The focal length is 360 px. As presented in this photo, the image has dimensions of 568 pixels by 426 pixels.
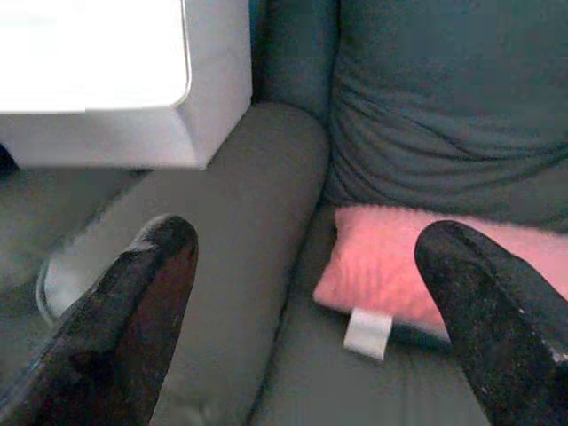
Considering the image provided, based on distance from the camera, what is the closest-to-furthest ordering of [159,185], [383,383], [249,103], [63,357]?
[63,357]
[383,383]
[159,185]
[249,103]

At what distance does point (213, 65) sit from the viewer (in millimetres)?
437

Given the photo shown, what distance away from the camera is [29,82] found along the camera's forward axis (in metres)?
0.350

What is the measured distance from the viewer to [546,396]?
0.058 m

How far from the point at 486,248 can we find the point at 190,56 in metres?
0.329

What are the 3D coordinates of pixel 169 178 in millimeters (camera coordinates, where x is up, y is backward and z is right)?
(44, -447, -151)

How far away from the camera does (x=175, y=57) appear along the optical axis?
0.329m

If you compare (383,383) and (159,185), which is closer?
(383,383)

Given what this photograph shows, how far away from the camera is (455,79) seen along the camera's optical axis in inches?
22.71

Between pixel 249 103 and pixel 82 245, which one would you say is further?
pixel 249 103

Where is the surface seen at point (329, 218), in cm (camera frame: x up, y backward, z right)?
(-0.9, -64.6, 6.9)

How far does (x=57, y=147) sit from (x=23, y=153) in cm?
5.7

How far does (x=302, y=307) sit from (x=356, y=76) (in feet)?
1.364

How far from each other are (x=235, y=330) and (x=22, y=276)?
0.683ft

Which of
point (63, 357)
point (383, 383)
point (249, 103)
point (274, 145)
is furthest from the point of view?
point (249, 103)

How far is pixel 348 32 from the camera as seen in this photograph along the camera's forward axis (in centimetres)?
63.0

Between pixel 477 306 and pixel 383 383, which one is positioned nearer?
pixel 477 306

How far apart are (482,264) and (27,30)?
42.2 cm

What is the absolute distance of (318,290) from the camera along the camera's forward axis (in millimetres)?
418

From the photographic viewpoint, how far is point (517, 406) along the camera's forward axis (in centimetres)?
6.4

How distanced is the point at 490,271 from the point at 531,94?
64.1 cm

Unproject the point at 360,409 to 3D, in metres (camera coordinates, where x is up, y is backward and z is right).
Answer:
(-0.194, -0.358, 0.069)

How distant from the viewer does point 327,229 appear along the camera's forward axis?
0.614 m
